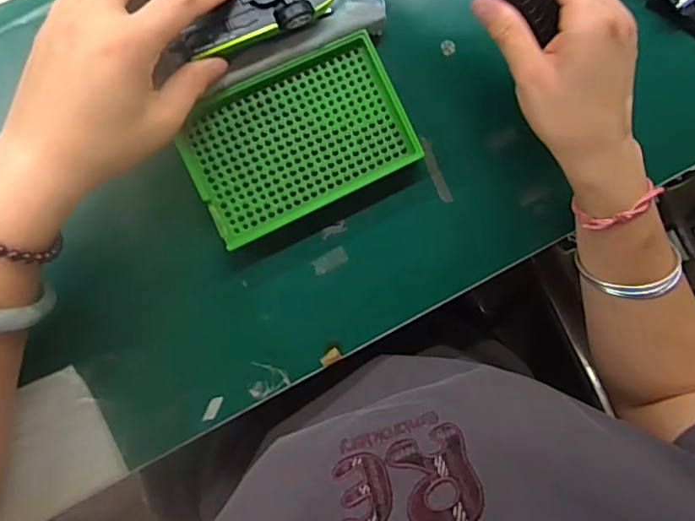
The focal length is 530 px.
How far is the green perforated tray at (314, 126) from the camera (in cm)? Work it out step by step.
Edges: (194, 188), (396, 91)
True span ~ 14.5 cm
Span in the image = sqrt((396 - 194)**2 + (188 - 91)**2) = 224 px
Distance = focal length * true span / span in the image = 530 * 14.5 / 224 = 34.3 cm
